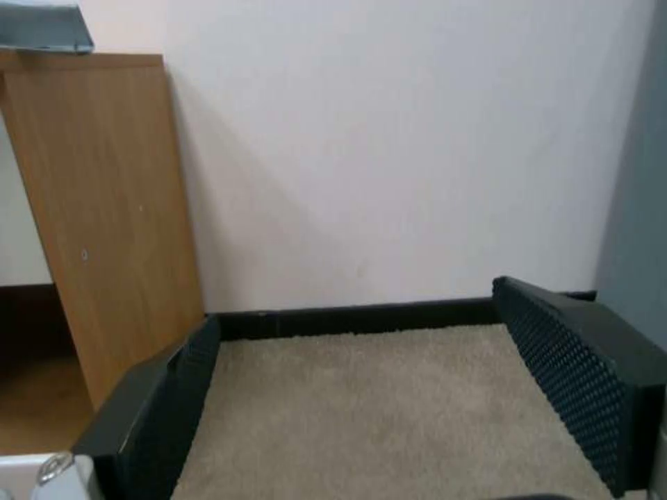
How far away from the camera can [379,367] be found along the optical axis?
68.9 centimetres

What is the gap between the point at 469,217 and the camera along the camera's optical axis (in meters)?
0.680

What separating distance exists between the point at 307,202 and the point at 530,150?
1.419 ft

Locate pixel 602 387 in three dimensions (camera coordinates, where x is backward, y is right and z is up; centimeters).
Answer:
(-7.7, 6.1, -2.3)

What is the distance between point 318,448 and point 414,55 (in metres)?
0.528

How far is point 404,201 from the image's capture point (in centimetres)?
66.7

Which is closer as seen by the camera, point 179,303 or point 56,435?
point 56,435

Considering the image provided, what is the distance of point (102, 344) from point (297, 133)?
1.281 feet

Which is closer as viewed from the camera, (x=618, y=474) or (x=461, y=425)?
(x=618, y=474)

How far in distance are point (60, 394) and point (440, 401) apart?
0.632 meters

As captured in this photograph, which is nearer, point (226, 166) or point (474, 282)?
point (226, 166)

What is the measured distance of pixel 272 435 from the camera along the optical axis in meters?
0.579

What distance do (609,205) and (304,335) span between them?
0.653 m

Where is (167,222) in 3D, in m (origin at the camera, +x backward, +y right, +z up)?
(-0.570, -0.284, 0.039)

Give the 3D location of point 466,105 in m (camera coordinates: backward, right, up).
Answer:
(-0.613, 0.239, 0.201)

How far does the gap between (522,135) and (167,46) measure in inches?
25.49

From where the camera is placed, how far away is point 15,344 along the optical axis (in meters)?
0.600

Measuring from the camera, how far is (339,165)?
641 millimetres

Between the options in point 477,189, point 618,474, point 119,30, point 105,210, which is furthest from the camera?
point 477,189

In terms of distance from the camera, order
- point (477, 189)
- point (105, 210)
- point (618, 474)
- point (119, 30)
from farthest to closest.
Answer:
point (477, 189)
point (119, 30)
point (105, 210)
point (618, 474)

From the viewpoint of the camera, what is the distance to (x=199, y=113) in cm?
60.4

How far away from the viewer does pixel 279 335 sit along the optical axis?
2.467 feet

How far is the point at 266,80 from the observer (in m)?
0.591
